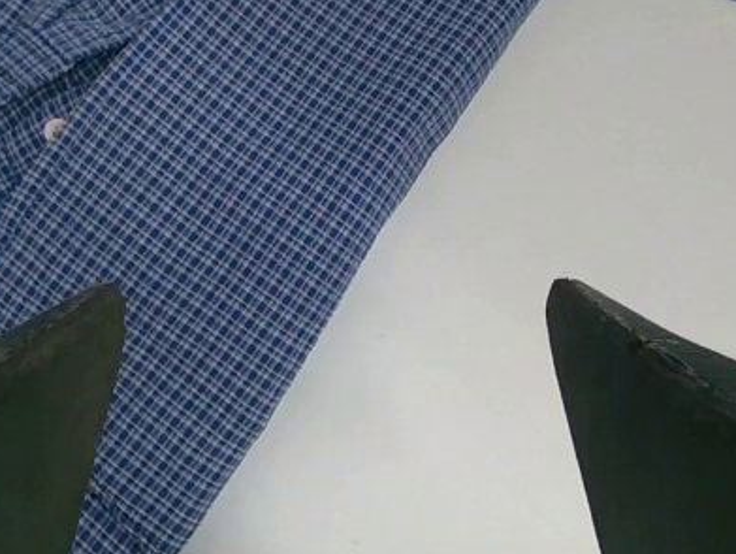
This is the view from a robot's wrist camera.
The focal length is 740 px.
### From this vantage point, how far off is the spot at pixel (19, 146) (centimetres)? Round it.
~33cm.

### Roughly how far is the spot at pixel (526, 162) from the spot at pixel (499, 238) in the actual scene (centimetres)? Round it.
~4cm.

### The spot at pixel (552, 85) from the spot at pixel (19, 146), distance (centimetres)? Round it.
~26cm.

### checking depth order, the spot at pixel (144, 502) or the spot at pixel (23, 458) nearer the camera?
The spot at pixel (23, 458).

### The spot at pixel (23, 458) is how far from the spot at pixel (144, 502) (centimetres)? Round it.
~24cm.

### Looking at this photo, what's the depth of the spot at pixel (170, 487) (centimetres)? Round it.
~33cm.

